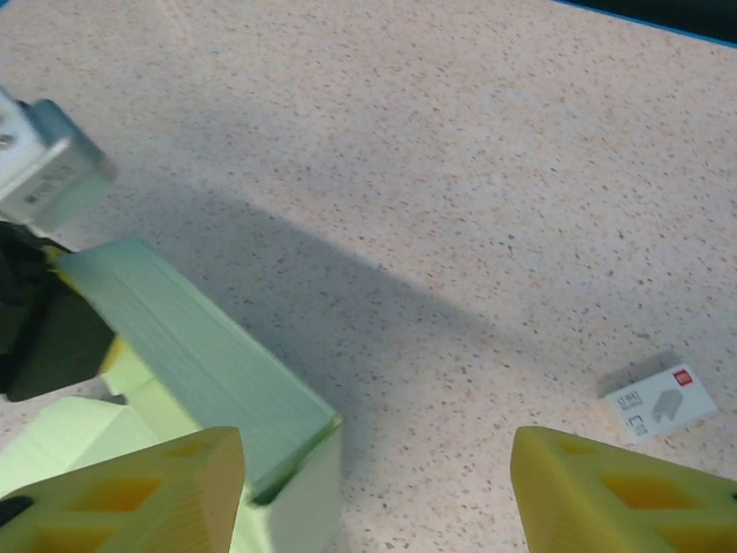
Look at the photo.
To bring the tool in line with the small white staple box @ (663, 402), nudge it right.
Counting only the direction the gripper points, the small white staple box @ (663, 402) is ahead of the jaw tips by 0.137 m.
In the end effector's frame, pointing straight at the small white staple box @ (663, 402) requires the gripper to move down.
